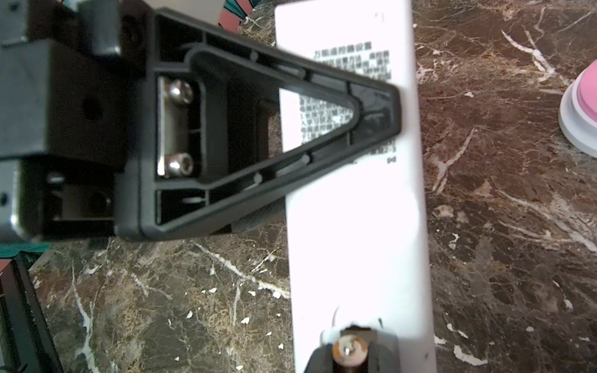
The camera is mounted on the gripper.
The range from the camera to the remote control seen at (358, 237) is 10 centimetres.
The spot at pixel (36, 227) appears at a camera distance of 8 centimetres.
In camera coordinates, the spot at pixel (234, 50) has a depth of 10 centimetres.
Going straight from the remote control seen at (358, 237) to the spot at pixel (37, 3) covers 10 centimetres.
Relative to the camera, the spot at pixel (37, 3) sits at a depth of 9 centimetres.
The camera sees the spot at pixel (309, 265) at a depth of 10 centimetres.
